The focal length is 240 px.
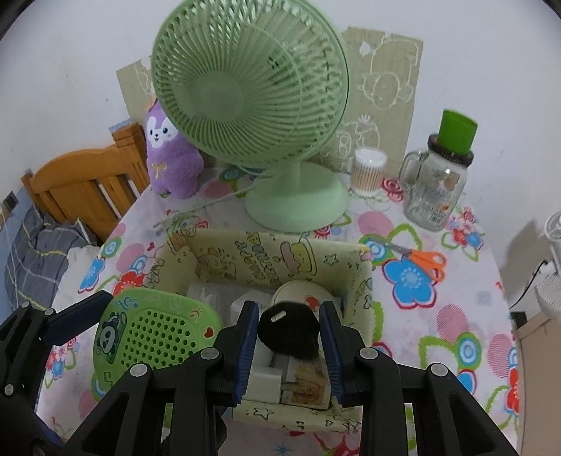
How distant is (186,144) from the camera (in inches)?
15.17

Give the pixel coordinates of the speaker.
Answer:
(152, 336)

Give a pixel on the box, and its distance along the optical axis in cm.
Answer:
[275,266], 23.5 cm

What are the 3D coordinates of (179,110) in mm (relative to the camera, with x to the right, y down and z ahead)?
(-113, -134, 226)

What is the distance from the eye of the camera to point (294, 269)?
231mm

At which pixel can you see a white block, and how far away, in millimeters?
(265,378), 160 millimeters

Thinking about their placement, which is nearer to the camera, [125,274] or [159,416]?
[159,416]

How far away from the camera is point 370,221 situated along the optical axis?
0.352m

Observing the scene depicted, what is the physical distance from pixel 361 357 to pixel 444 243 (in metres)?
0.332

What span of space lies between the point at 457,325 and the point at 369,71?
396 millimetres

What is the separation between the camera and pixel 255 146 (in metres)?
0.227

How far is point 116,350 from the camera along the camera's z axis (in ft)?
0.320

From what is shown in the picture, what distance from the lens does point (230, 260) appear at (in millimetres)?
243

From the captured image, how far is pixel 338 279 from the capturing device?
228 mm

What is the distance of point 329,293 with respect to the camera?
9.05 inches

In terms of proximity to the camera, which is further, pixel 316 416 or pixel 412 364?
pixel 412 364

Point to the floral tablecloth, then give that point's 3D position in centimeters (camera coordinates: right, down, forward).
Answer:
(444, 332), at (19.9, 12.1, 21.5)

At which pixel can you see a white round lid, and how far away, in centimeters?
(298,289), 22.1 centimeters

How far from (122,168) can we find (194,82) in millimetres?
459

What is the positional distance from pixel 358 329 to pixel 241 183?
14.15 inches

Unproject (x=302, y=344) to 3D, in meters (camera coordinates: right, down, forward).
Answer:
(0.011, 0.059, 0.109)

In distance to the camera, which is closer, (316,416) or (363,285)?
(316,416)

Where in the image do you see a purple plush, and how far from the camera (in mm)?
[171, 155], 382 mm
